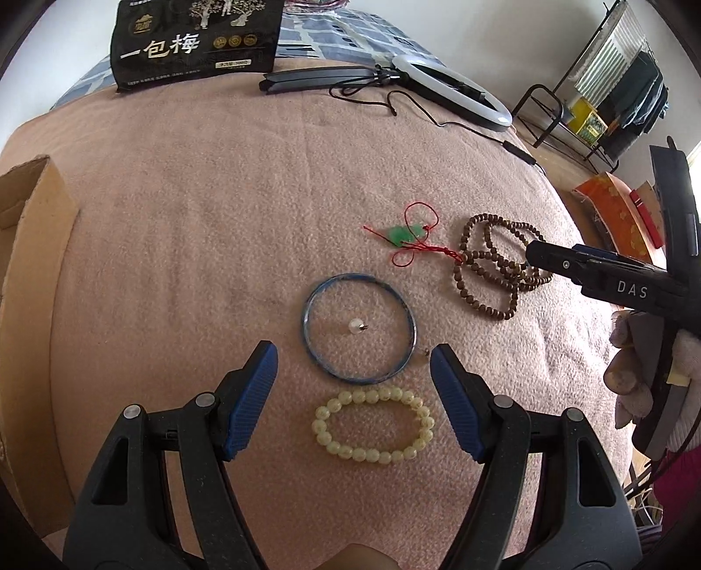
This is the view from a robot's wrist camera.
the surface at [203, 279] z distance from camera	5.8 in
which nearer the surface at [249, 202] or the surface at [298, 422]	the surface at [298, 422]
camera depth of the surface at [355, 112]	10.5 in
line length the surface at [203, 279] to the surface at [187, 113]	7.9 in
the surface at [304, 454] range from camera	4.7 in
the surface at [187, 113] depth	8.2 in
